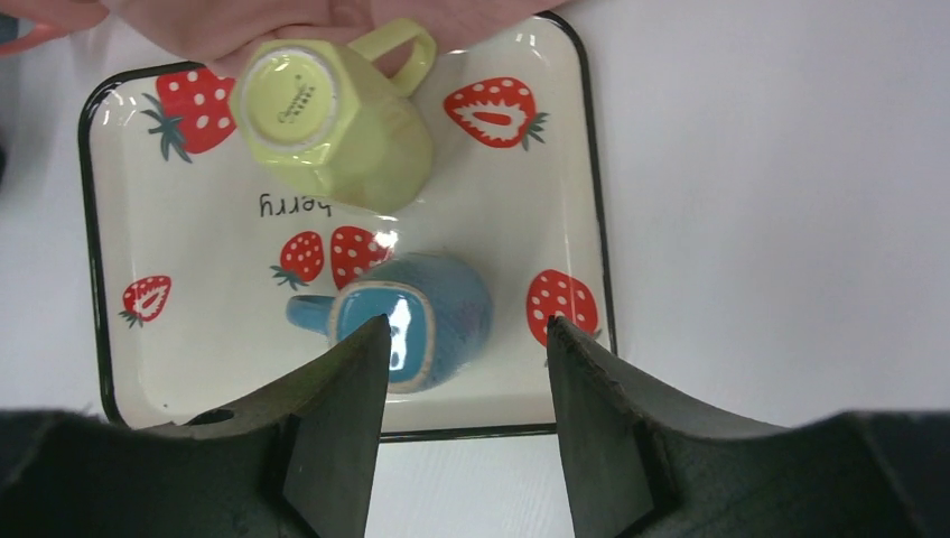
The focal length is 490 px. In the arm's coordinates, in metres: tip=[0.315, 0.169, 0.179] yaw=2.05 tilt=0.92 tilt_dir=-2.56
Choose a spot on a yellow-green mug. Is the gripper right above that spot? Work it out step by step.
Yellow-green mug: pixel (336, 123)
Spot straight below the gripper: (503, 303)
Error right in the image ≈ -0.066 m
Error up in the image ≈ 0.083 m
Image right, in the arm's axes = (cos(yaw), sin(yaw)) = (cos(2.05), sin(2.05)) = (-0.461, 0.887)
Image up, in the arm's axes = (-sin(yaw), cos(yaw)) = (-0.887, -0.461)
Move = error right * image right + error up * image up = -0.066 * (-0.461, 0.887) + 0.083 * (-0.887, -0.461) = (-0.043, -0.097) m
New position = tip + move = (0.315, 0.169) + (-0.043, -0.097) = (0.272, 0.072) m
Distance to move = sqrt((-0.043)^2 + (-0.097)^2) = 0.106 m
Lined up (within 0.02 m)? 0.106 >= 0.02, so no
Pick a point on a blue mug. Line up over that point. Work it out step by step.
Blue mug: pixel (448, 308)
Spot straight below the gripper: (503, 303)
Error right in the image ≈ -0.021 m
Error up in the image ≈ 0.001 m
Image right, in the arm's axes = (cos(yaw), sin(yaw)) = (cos(2.05), sin(2.05)) = (-0.461, 0.887)
Image up, in the arm's axes = (-sin(yaw), cos(yaw)) = (-0.887, -0.461)
Move = error right * image right + error up * image up = -0.021 * (-0.461, 0.887) + 0.001 * (-0.887, -0.461) = (0.009, -0.019) m
New position = tip + move = (0.315, 0.169) + (0.009, -0.019) = (0.324, 0.150) m
Distance to move = sqrt(0.009^2 + (-0.019)^2) = 0.021 m
Lined up already (within 0.02 m)? 0.021 >= 0.02, so no
